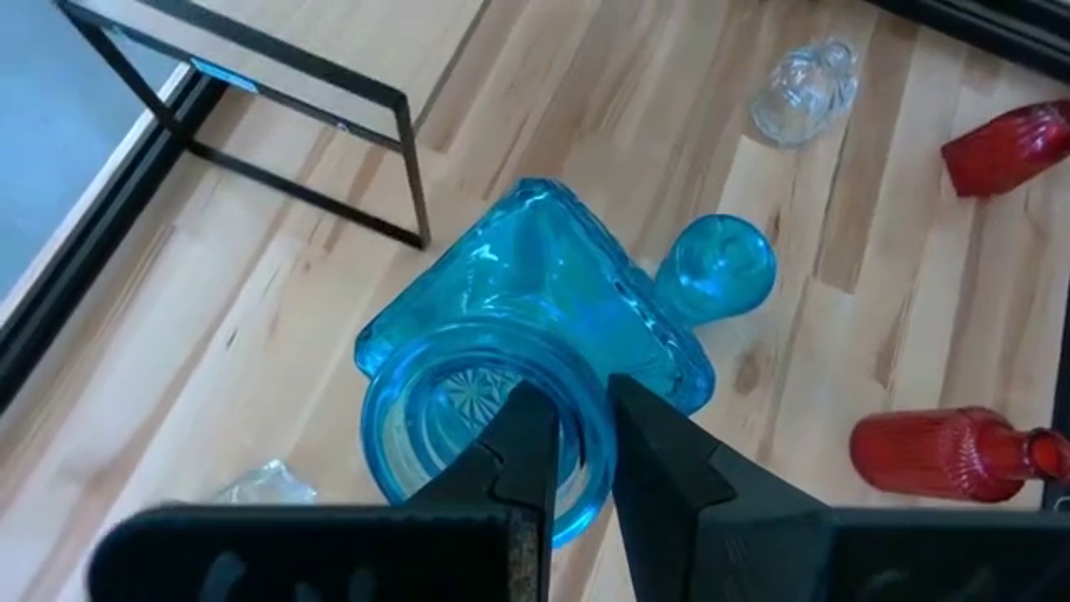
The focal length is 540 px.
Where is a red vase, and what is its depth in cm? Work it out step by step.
Pixel: (993, 158)
Edges: (997, 117), (1029, 177)
Span in pixels = sqrt((1029 - 997)^2 + (177 - 117)^2) = 68 px
Real span: about 5.8 cm
Depth = focal length * real span / span in pixels = 540 * 5.8 / 68 = 46.1 cm
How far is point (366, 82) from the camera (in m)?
0.25
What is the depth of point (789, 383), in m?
0.42
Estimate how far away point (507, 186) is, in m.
0.44
